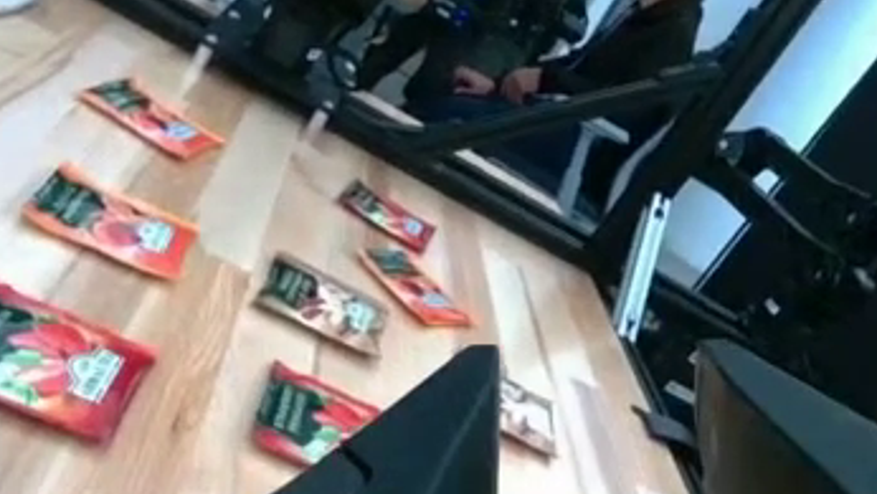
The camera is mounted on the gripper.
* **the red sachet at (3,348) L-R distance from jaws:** left by 8.2 in
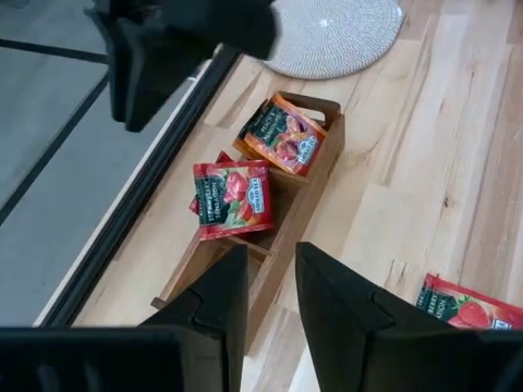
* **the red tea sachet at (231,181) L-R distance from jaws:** left by 0.8 in
